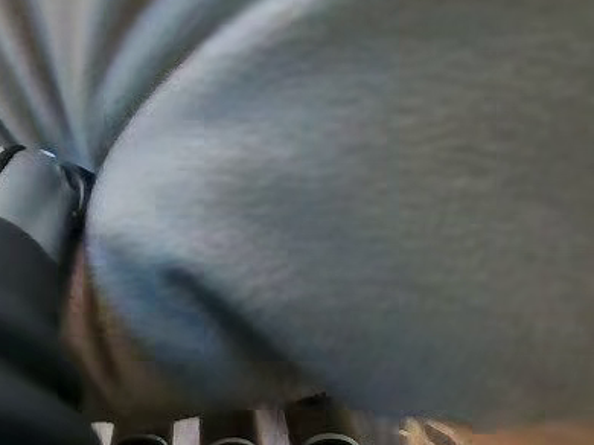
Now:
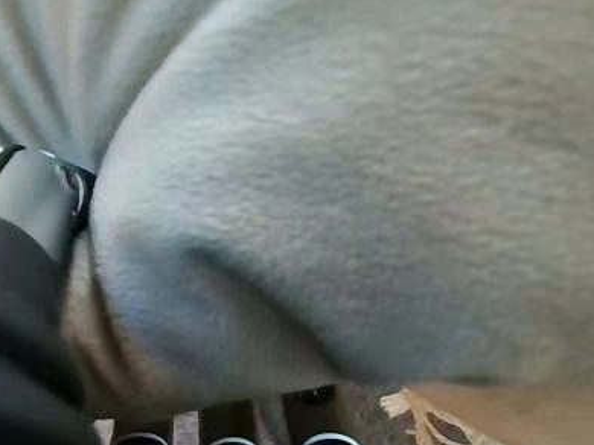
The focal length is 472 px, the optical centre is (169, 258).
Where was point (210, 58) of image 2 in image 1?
moved
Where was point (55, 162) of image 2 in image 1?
moved
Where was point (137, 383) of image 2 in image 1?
on the gripper
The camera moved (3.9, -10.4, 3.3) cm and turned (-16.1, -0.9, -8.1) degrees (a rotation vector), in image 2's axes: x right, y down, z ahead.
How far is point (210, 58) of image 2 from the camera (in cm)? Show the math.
Match in image 1: it moved, so can't triangulate
Depth ≈ 7.0 cm
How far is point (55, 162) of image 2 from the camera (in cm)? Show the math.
Match in image 1: it moved, so can't triangulate
Depth ≈ 9.4 cm
